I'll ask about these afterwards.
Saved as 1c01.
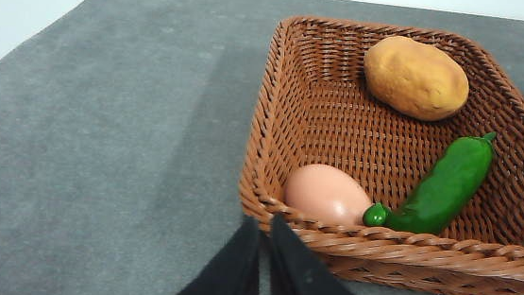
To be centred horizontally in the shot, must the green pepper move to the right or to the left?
left

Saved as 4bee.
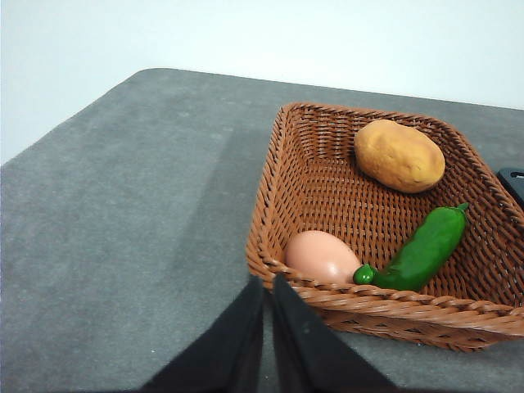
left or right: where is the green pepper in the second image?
right

